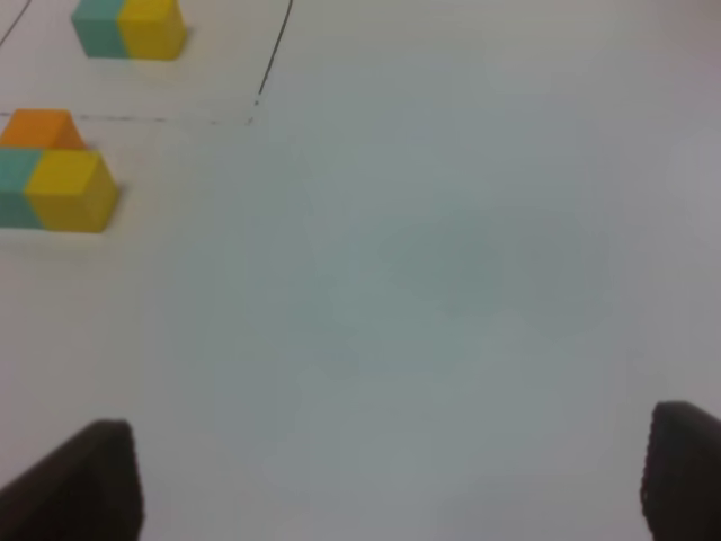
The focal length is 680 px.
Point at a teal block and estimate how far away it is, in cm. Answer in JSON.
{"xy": [18, 162], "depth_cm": 41.7}
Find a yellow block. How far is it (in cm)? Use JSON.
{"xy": [71, 191], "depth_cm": 40.1}
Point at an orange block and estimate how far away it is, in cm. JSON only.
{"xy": [34, 129], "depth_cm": 44.0}
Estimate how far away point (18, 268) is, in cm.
41.3
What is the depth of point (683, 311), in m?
0.38
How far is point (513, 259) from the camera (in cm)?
40.3
